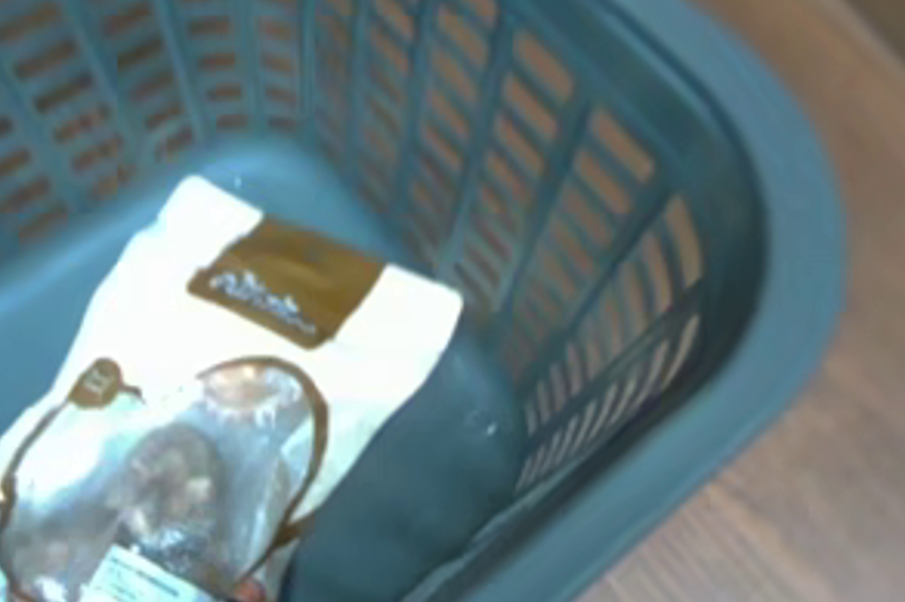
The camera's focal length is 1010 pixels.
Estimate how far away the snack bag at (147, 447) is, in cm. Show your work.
True span ~ 12.1 cm
Endpoints: (50, 393), (300, 533)
Apparent span = sqrt((300 - 50)**2 + (533 - 393)**2) = 287 px
Depth = focal length * true span / apparent span = 1010 * 12.1 / 287 = 42.6 cm
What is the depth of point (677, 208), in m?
0.285
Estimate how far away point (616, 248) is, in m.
0.310
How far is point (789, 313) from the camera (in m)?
0.218
